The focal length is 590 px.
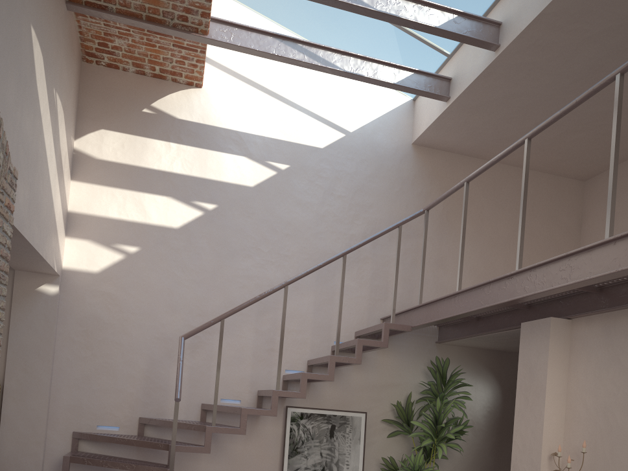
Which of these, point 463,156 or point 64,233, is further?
point 463,156

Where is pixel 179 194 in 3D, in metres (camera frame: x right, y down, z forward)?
(-1.36, -0.39, 6.35)

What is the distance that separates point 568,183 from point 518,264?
157 inches

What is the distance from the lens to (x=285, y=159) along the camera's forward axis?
6.73m

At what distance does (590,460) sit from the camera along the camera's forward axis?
388 centimetres

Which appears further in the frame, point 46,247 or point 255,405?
point 255,405

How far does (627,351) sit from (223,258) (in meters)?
3.95

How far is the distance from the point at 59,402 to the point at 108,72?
10.8 ft

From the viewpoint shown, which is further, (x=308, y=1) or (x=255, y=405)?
(x=308, y=1)

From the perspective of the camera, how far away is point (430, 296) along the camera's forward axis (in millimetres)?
6757

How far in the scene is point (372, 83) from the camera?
6184 millimetres

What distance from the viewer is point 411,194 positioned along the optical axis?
23.0 feet

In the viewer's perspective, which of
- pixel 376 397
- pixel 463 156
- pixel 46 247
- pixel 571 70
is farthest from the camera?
pixel 463 156

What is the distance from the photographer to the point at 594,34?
506cm

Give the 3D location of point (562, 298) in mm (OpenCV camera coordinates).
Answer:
(1965, 484, 4619)

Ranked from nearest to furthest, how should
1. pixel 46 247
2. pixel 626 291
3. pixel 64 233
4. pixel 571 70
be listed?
pixel 626 291
pixel 46 247
pixel 571 70
pixel 64 233

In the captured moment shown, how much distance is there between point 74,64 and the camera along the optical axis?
608 cm

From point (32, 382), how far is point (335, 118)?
4173 mm

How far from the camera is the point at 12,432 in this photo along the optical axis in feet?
17.4

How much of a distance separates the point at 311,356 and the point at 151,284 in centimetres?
178

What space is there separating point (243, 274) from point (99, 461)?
7.78 feet

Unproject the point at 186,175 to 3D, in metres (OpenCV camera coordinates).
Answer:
(-1.30, -0.57, 6.41)

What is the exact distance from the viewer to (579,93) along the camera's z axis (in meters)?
5.84
